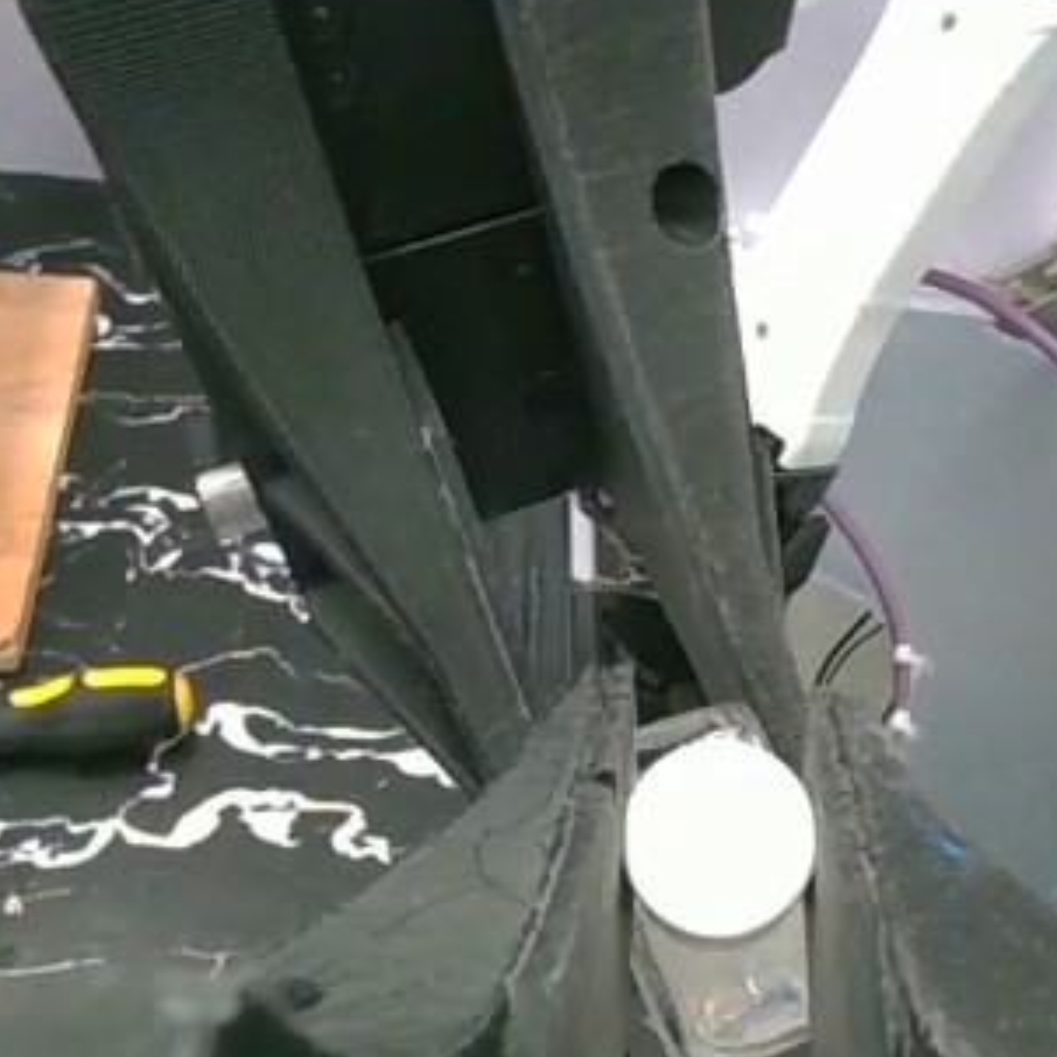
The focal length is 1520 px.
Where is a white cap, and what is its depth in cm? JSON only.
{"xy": [722, 841], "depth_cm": 12.0}
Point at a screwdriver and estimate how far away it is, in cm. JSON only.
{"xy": [106, 712], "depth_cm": 55.6}
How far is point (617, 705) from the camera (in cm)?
13.1
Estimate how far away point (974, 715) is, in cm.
68.4
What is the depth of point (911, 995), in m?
0.072
